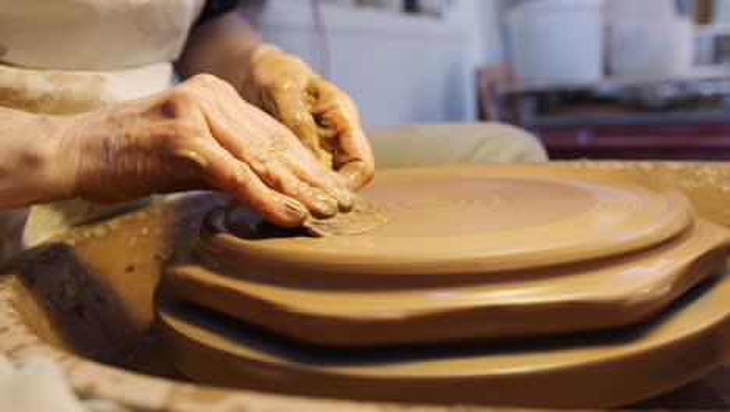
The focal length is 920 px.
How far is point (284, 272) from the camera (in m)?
0.474
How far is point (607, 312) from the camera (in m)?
0.432
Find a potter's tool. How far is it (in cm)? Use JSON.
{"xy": [347, 220], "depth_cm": 53.2}
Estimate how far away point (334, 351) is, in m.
0.452
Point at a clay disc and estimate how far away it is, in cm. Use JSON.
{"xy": [460, 225], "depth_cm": 52.2}
